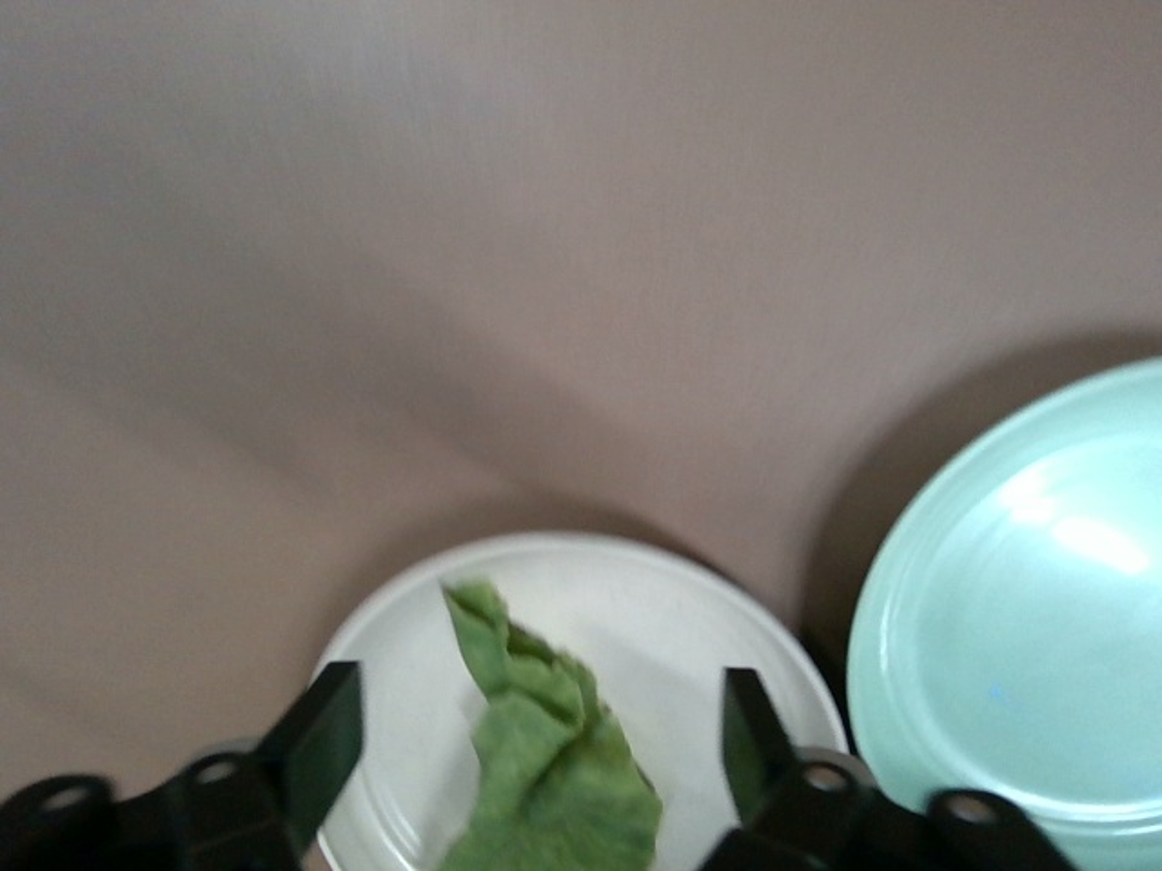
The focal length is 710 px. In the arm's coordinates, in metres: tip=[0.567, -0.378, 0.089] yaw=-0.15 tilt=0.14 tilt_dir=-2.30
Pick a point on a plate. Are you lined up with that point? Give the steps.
Plate: at (640, 612)
Spot straight below the gripper: (576, 571)
Gap right in the image ≈ 0.023 m
Gap up in the image ≈ -0.018 m
Image right, in the arm's axes = (cos(yaw), sin(yaw)) = (cos(-0.15), sin(-0.15)) = (0.989, -0.149)
Image up, in the arm's axes = (-sin(yaw), cos(yaw)) = (0.149, 0.989)
Move = gap right * image right + gap up * image up = 0.023 * (0.989, -0.149) + (-0.018) * (0.149, 0.989) = (0.020, -0.021) m
Goal = tip + move = (0.567, -0.378) + (0.020, -0.021) = (0.587, -0.399) m
Length of the move = sqrt(0.020^2 + (-0.021)^2) = 0.029 m
Lined up (within 0.02 m)? 0.029 >= 0.02, so no
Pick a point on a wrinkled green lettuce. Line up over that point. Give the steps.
Wrinkled green lettuce: at (567, 802)
Spot straight below the gripper: (576, 571)
Gap right in the image ≈ -0.004 m
Gap up in the image ≈ -0.086 m
Image right, in the arm's axes = (cos(yaw), sin(yaw)) = (cos(-0.15), sin(-0.15)) = (0.989, -0.149)
Image up, in the arm's axes = (-sin(yaw), cos(yaw)) = (0.149, 0.989)
Move = gap right * image right + gap up * image up = -0.004 * (0.989, -0.149) + (-0.086) * (0.149, 0.989) = (-0.017, -0.084) m
Goal = tip + move = (0.567, -0.378) + (-0.017, -0.084) = (0.550, -0.462) m
Length of the move = sqrt((-0.017)^2 + (-0.084)^2) = 0.086 m
Lined up before moving (within 0.02 m)? 0.086 >= 0.02, so no
